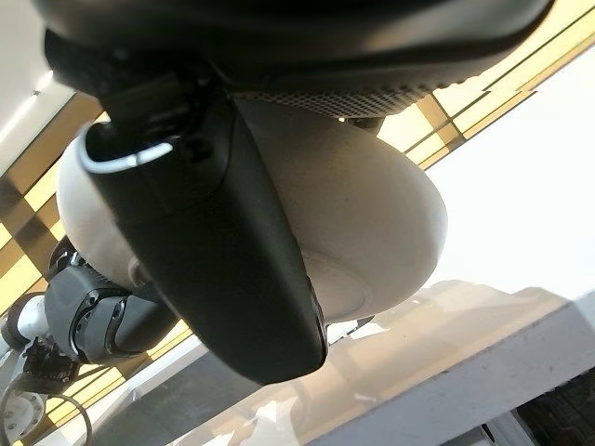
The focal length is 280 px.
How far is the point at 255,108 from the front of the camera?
0.260 ft

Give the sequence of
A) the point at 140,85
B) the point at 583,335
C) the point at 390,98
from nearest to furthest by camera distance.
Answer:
the point at 140,85
the point at 390,98
the point at 583,335

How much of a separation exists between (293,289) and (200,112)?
0.130ft

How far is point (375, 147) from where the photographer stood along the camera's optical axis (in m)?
0.090

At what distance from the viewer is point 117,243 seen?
158 mm

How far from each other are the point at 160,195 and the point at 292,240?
0.100 feet

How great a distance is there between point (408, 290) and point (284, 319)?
0.232 ft

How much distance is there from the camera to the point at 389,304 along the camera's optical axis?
0.117 metres

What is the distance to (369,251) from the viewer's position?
0.096m

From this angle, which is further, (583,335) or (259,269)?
(583,335)

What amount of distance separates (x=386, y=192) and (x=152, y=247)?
7.1 cm

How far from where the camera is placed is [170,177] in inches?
1.86

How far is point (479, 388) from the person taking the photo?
0.156 metres

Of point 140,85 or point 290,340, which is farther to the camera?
point 290,340

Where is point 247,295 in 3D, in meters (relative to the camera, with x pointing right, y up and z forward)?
(-0.010, -0.013, 0.059)

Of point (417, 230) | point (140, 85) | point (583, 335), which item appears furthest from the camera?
point (583, 335)

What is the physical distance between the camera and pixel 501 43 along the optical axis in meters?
0.052

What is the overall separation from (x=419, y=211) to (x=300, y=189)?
0.154ft

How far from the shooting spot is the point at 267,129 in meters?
0.080

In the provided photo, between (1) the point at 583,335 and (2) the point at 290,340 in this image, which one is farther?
(1) the point at 583,335

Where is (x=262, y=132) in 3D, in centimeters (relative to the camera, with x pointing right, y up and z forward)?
(-1.0, 2.9, 8.0)

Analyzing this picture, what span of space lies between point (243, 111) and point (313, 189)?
1.17 inches

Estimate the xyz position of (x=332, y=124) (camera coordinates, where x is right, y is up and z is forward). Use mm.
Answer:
(10, 32, 83)
